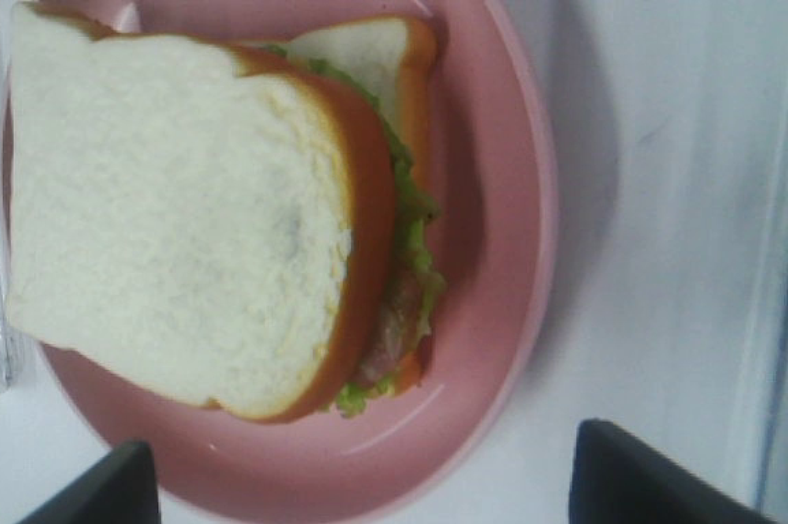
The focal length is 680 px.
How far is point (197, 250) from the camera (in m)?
0.185
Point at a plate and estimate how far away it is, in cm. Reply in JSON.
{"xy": [488, 274], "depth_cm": 19.7}
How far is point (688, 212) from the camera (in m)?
0.179
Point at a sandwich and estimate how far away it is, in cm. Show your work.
Pixel: (174, 219)
Endpoints: (218, 405), (232, 43)
Size in pixels = sqrt((232 - 218)^2 + (405 - 43)^2) = 362 px
Actual size ≈ 9.7 cm
Depth = focal length * actual size / size in pixels = 680 * 9.7 / 362 = 18.2 cm
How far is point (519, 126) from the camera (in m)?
0.173
